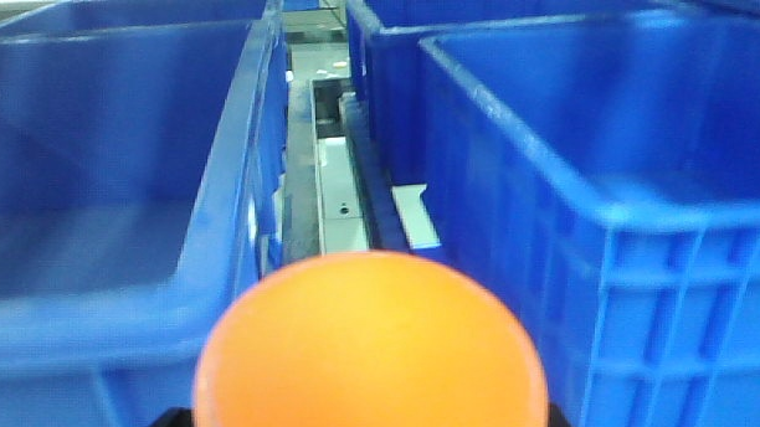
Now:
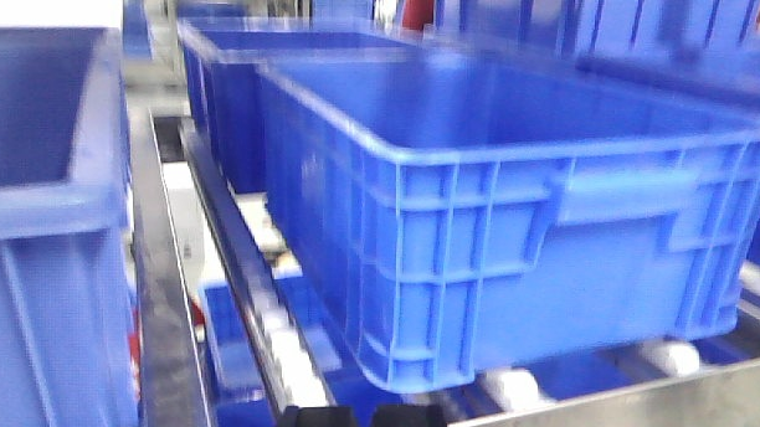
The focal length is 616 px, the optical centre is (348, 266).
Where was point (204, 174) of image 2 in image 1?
[360, 154]
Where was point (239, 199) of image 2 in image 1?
[395, 190]
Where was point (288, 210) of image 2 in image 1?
[449, 216]
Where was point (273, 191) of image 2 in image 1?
[433, 188]
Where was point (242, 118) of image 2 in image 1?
[403, 98]
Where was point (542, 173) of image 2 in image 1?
out of view
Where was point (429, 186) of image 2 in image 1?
[652, 254]
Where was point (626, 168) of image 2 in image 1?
out of view
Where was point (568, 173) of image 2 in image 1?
out of view
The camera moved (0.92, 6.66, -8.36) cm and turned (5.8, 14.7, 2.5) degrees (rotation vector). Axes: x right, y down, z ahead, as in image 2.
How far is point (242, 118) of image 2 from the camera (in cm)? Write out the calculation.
Match in image 1: (403, 98)
Lens distortion: small
With the camera's turn undone = (403, 98) rotated by (-5.8, -14.7, -2.5) degrees = (238, 163)
Parallax in y = 163 - 118 = 45 px
Pixels from centre = 163 - 266 = -103 px
Depth = (focal length × move down - pixels from centre × move ahead) / parallax = (616 × 6.66 - (-103) × (-8.36)) / 45 = (4102.56 - 861.08) / 45 = 3241.48 / 45 = 72.0 cm
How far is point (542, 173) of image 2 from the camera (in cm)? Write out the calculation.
Match in image 1: out of view, so can't triangulate
Estimated depth ≈ 37.6 cm
